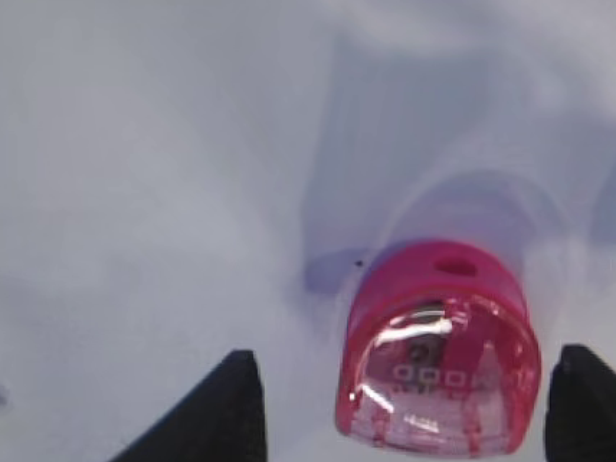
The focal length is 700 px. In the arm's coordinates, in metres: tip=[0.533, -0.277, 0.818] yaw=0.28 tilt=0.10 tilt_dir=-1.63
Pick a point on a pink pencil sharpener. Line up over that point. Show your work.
Pink pencil sharpener: pixel (439, 380)
Spot straight below the gripper: (402, 348)
Error right in the image ≈ 0.007 m
Error up in the image ≈ -0.007 m
Image right, in the arm's axes = (cos(yaw), sin(yaw)) = (cos(0.28), sin(0.28)) = (0.961, 0.276)
Image up, in the arm's axes = (-sin(yaw), cos(yaw)) = (-0.276, 0.961)
Move = error right · image right + error up · image up = 0.007 · (0.961, 0.276) + (-0.007) · (-0.276, 0.961) = (0.009, -0.005) m
Goal = tip + move = (0.533, -0.277) + (0.009, -0.005) = (0.542, -0.282) m
Length of the move = √(0.009² + (-0.005)²) = 0.010 m
Lined up to begin with (within 0.02 m)? 0.010 < 0.02, so yes
